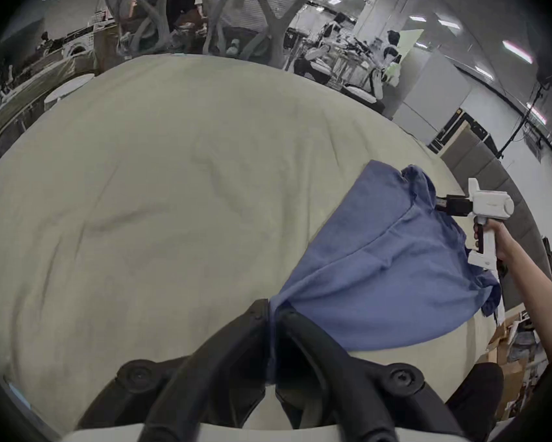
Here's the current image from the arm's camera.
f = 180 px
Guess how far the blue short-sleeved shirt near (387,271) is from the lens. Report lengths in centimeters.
Somewhere near 18.1 centimeters.
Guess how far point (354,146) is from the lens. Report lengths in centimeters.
Somewhere near 37.3 centimeters.
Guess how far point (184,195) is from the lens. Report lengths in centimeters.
Somewhere near 17.4 centimeters.
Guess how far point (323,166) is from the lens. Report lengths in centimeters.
Somewhere near 28.0 centimeters.
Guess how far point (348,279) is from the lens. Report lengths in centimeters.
Somewhere near 15.8 centimeters.
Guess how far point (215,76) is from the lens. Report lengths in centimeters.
Somewhere near 41.1 centimeters.
